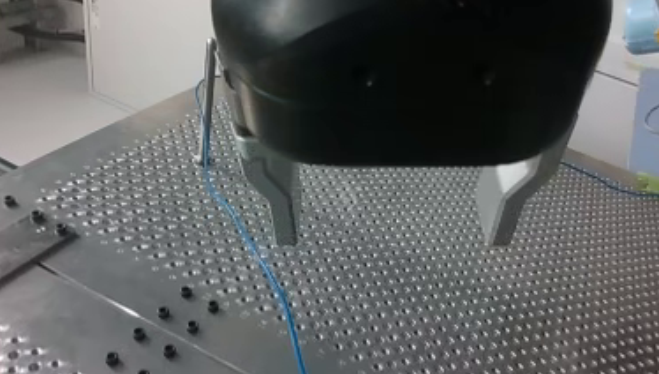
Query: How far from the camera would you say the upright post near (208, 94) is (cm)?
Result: 63.1 centimeters
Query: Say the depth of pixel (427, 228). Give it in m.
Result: 0.662 meters
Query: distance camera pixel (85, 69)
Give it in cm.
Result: 220.4 centimeters
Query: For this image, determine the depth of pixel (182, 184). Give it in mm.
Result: 636 millimeters
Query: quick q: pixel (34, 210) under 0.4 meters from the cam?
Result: no
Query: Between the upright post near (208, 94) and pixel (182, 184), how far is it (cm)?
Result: 10.9 centimeters
